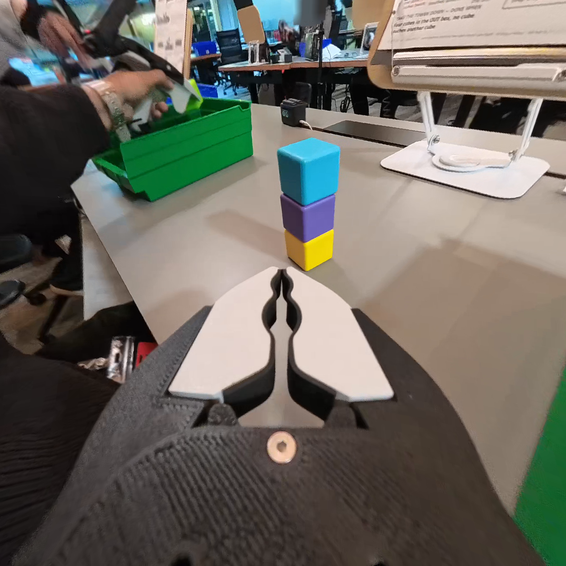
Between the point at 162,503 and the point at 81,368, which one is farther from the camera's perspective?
the point at 81,368

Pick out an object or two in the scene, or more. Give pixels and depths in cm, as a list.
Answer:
- green bin (183, 156): 44.3 cm
- lime cube (194, 105): 50.7 cm
- sheet (451, 22): 29.4 cm

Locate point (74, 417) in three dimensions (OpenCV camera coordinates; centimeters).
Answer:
(-17.2, 11.1, 19.6)

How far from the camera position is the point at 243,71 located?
263.7 centimetres

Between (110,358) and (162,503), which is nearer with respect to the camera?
(162,503)

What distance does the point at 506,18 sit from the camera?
26.2cm

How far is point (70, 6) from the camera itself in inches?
20.95

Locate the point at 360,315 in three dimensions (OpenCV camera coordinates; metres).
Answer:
(0.030, 0.013, 0.094)

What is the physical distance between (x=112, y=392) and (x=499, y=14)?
0.587 m

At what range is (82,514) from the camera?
0.135 feet

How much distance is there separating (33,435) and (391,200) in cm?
46.5

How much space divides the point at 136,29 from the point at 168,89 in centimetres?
439.2

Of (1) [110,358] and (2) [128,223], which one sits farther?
(2) [128,223]

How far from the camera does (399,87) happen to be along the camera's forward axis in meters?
0.365

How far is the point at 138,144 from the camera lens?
380mm

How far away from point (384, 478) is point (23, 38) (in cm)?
94.5

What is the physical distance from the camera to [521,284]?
9.38 inches

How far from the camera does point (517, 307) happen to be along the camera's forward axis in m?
0.221
